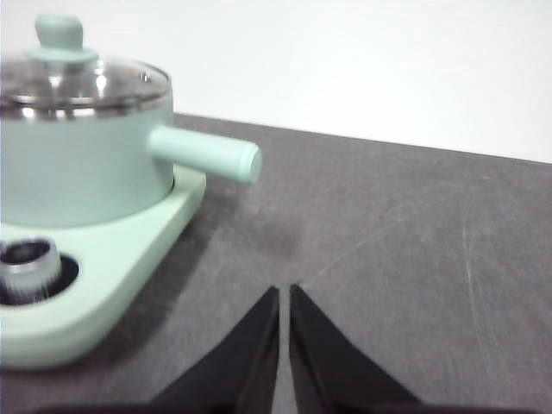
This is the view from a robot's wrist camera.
The lid at 60,78 sits on which side of the fingers, left or right?
Left
How much further along its pointing direction must the tool tip go to reach the level of the lid at 60,78? Round it. Say it as you would aloud.
Seven inches
